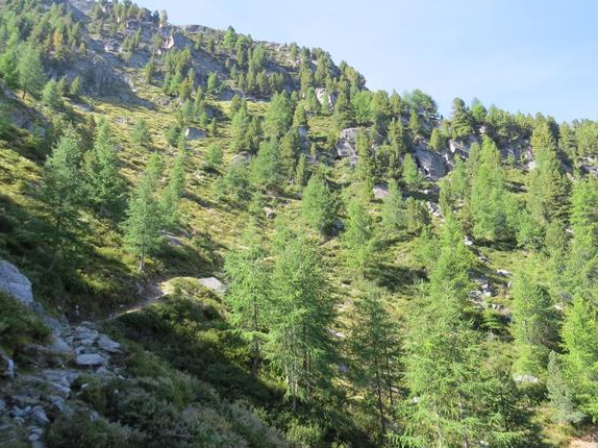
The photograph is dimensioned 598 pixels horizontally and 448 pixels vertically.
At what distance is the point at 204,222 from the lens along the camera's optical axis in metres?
55.1

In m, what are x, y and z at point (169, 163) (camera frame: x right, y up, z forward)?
(-26.16, 12.27, 77.93)

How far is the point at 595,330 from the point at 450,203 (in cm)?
4434

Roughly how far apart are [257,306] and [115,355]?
8.77m

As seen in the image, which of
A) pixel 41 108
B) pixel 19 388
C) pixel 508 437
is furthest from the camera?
pixel 41 108

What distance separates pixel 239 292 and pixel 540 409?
28.7 m

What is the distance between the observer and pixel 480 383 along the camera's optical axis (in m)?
17.1

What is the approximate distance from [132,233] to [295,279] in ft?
50.7

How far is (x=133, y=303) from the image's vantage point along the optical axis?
23.4 m

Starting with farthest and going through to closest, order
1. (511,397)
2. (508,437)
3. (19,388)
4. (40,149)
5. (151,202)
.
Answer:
(40,149) > (151,202) > (511,397) > (508,437) > (19,388)

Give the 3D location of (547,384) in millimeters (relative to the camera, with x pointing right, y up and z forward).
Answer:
(20927, -13564, 32003)

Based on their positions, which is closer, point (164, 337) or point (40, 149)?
point (164, 337)

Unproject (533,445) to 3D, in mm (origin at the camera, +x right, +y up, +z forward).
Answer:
(13493, -12721, 21795)

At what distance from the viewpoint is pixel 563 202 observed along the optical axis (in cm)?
7115

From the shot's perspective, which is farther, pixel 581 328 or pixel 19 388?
pixel 581 328

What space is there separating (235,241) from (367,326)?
29.6 metres

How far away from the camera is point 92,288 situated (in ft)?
70.4

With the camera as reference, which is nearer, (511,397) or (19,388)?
(19,388)

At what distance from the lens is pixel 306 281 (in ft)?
68.7

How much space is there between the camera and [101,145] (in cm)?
5062

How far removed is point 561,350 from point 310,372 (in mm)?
31527

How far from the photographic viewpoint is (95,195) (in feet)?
123

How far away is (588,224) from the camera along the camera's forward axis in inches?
2568
